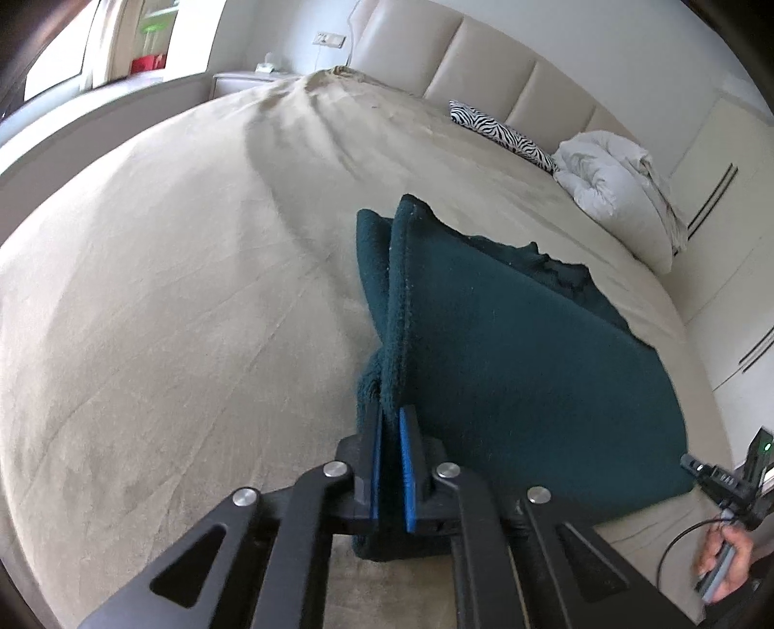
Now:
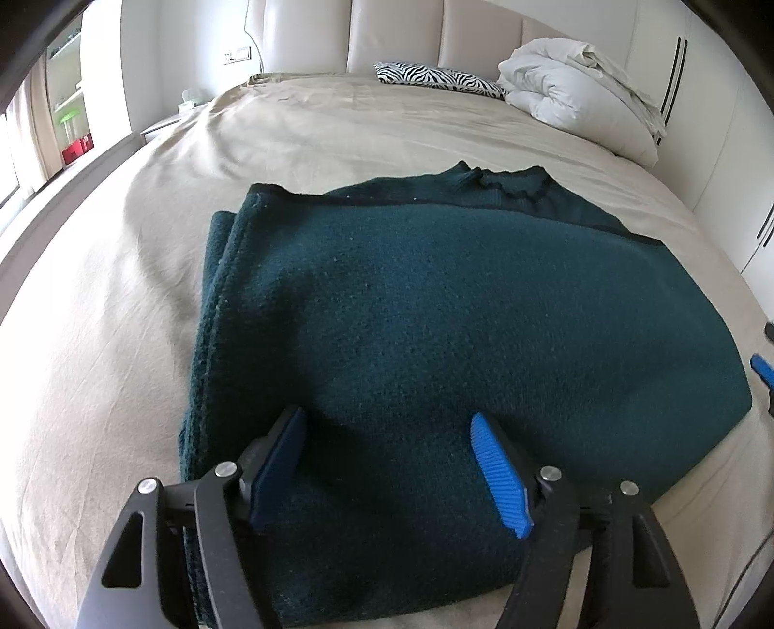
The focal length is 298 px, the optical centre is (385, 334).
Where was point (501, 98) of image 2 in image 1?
[550, 173]
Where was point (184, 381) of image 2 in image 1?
[348, 348]
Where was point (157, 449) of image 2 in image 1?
[317, 404]
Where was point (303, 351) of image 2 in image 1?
[465, 356]
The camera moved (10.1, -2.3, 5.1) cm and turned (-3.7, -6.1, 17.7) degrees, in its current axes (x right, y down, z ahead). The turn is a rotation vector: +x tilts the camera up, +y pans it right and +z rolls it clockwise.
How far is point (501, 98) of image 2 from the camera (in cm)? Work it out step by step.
Match in image 1: (550, 173)
Lens distortion: too large to triangulate
Estimated depth: about 92.1 cm
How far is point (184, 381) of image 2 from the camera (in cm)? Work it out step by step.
Match in image 1: (348, 348)
Lens distortion: too large to triangulate
Estimated depth: about 12.5 cm
